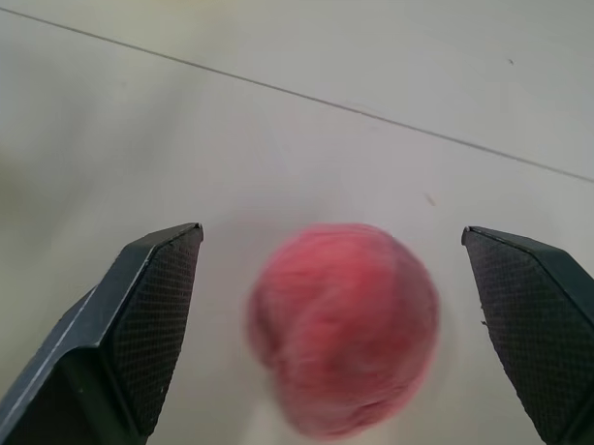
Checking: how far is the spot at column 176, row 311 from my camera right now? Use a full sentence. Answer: The scene depth at the spot at column 176, row 311 is 0.082 metres.
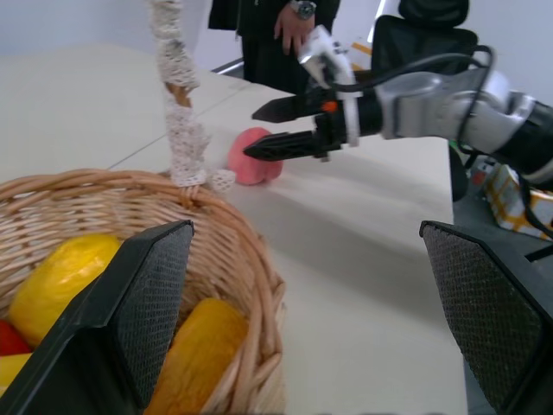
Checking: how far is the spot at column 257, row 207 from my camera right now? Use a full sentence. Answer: The scene depth at the spot at column 257, row 207 is 0.358 metres.
